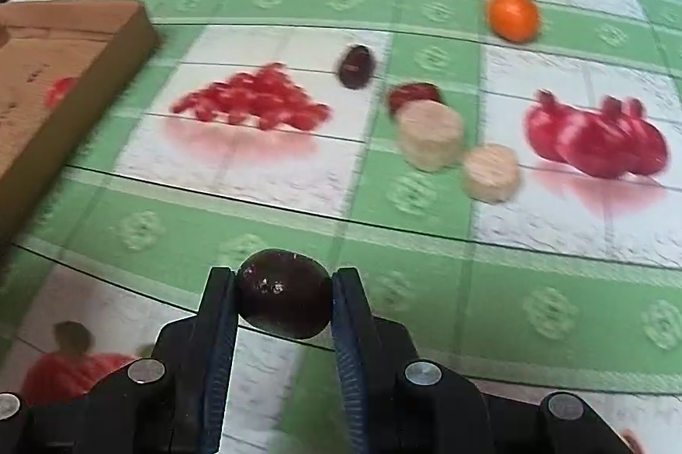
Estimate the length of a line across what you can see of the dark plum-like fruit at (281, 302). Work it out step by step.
Real size ≈ 2.2 cm
Edge pixels: (274, 334), (293, 252)
Apparent size = √((293 − 274)² + (334 − 252)²) = 84 px
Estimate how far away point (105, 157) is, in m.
0.268
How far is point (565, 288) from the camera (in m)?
0.168
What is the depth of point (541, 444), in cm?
5.8
